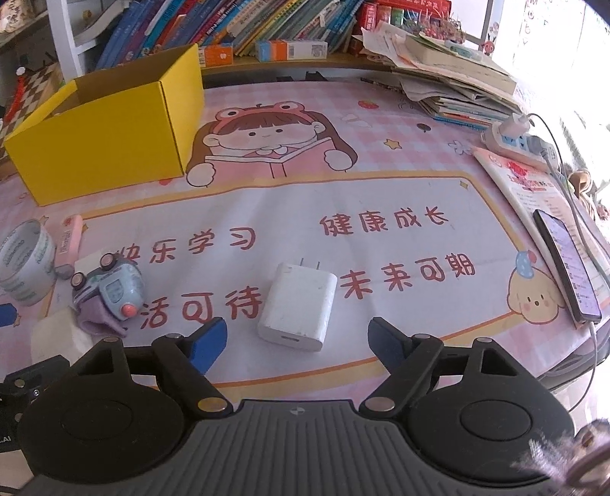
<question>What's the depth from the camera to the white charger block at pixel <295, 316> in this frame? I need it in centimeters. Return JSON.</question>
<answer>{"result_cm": 17.7}</answer>
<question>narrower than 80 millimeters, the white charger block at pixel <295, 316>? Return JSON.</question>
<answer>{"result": true}</answer>
